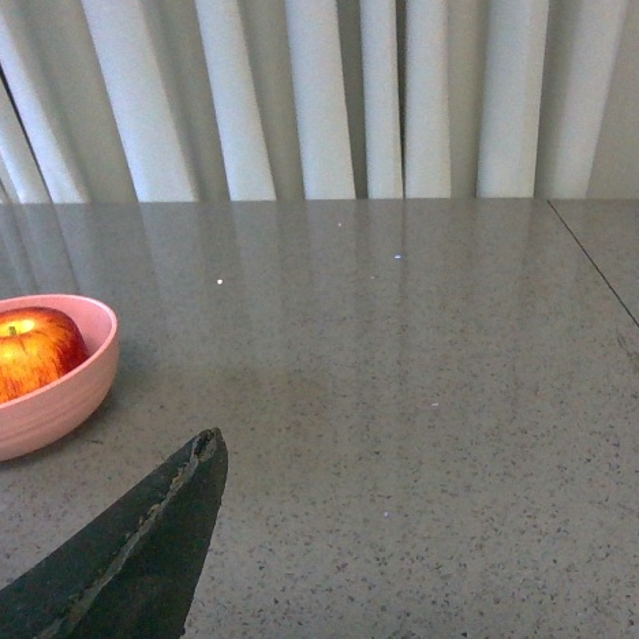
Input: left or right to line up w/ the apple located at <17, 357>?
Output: left
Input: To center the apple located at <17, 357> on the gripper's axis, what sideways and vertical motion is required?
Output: 214 millimetres left, then 99 millimetres down
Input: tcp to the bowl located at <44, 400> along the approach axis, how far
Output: 147 millimetres
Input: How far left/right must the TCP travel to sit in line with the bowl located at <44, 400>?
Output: 188 millimetres left
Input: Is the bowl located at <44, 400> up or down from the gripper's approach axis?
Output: down
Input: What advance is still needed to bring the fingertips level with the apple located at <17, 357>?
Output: 172 millimetres
